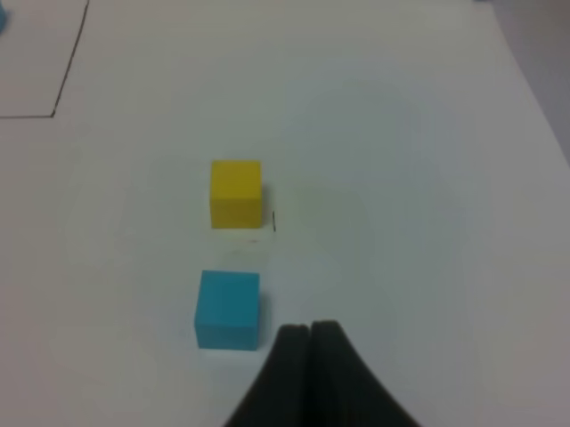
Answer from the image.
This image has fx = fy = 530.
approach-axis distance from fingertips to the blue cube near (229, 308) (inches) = 8
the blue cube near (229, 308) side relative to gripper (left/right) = left
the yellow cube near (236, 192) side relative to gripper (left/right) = left
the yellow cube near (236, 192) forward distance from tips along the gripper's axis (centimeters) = 29
